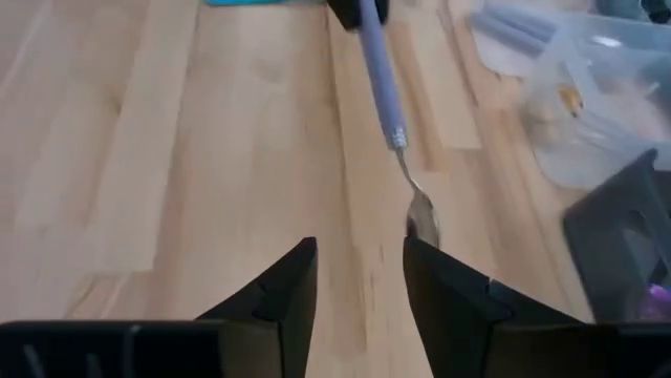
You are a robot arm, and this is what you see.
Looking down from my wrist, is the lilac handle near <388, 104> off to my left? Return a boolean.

false

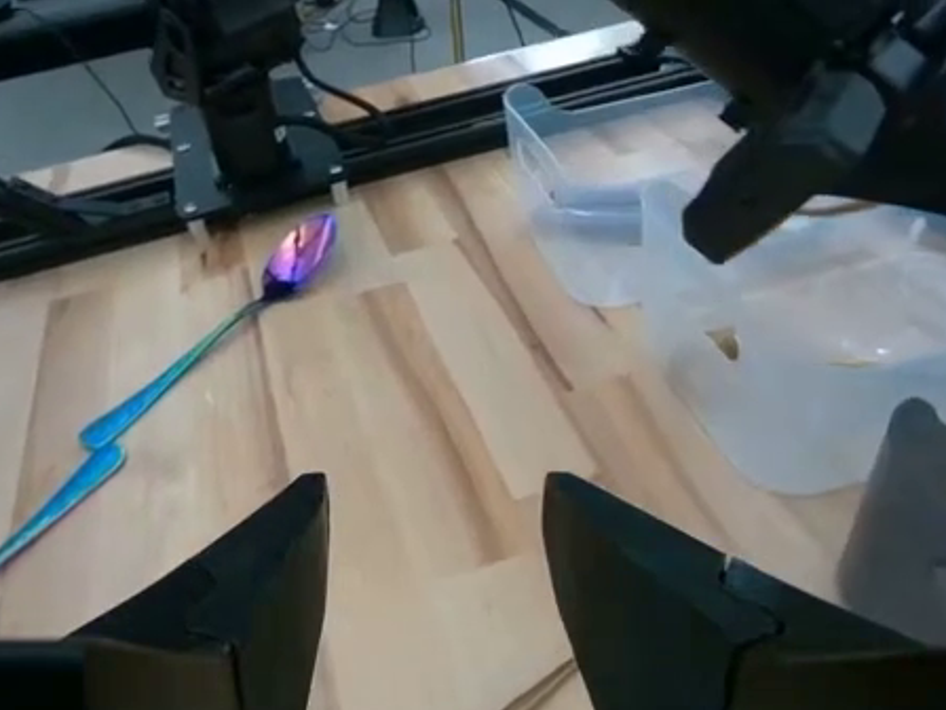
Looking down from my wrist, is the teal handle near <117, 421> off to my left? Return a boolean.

true

